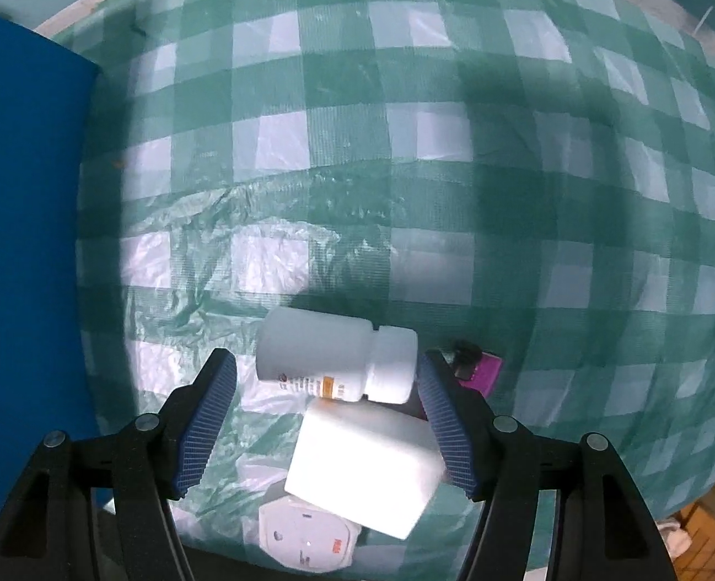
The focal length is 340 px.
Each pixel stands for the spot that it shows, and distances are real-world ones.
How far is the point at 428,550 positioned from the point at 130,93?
319 millimetres

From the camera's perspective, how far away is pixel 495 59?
0.398 ft

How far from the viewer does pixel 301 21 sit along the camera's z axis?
12.4 centimetres

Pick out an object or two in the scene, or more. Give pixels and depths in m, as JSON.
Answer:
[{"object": "white pill bottle", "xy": [336, 363], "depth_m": 0.115}, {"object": "white block charger", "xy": [369, 471], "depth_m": 0.115}, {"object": "checked cloth", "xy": [396, 134], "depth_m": 0.131}, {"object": "white plug adapter", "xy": [308, 542], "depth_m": 0.142}]

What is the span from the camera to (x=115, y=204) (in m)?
0.143

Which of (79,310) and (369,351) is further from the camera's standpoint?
(79,310)

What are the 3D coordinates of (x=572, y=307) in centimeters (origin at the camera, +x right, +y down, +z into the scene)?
(10.0, 0.9, 13.6)

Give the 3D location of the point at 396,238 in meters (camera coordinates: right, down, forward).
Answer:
(0.016, -0.021, 0.137)

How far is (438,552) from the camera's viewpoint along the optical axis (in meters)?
0.161

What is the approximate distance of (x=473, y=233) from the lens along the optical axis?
13.5 centimetres

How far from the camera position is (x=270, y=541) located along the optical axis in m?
0.145

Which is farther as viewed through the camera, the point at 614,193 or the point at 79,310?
the point at 79,310

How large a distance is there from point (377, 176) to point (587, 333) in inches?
4.88

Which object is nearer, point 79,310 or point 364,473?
point 364,473

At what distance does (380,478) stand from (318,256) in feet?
0.303

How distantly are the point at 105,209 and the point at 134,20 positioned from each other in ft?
0.409

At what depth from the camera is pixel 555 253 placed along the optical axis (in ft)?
0.437

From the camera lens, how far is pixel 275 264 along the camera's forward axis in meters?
0.142
